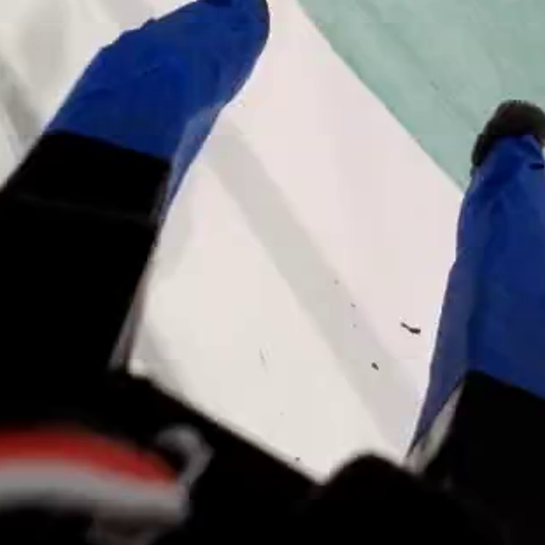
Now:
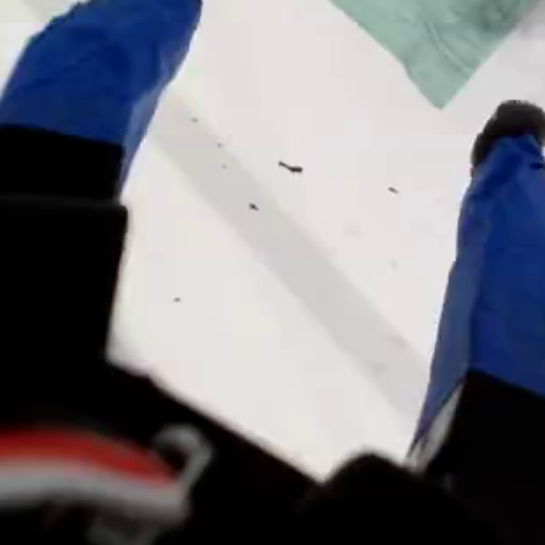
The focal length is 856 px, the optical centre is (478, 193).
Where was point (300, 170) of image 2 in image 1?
[418, 331]
